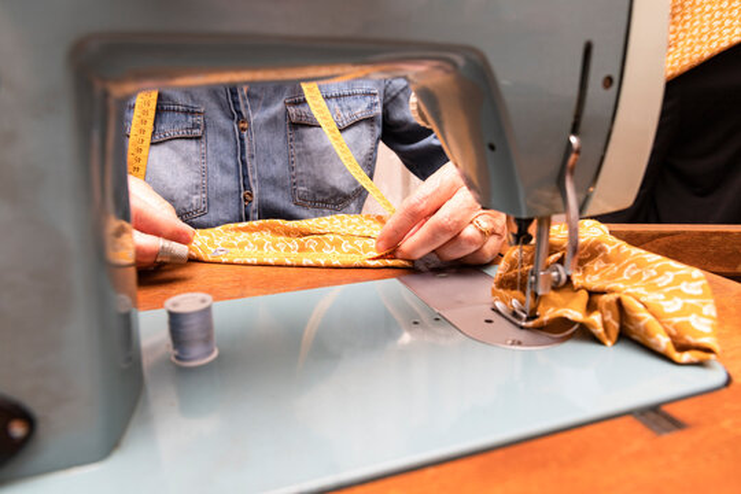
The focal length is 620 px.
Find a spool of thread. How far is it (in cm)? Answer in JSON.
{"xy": [191, 328], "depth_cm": 29.4}
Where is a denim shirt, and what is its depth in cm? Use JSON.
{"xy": [277, 148], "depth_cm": 70.4}
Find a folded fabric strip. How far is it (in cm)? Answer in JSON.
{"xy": [620, 294], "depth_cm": 30.9}
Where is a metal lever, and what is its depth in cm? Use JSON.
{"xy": [571, 202], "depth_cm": 29.4}
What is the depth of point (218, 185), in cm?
67.7
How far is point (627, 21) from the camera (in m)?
0.276
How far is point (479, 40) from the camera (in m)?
0.265
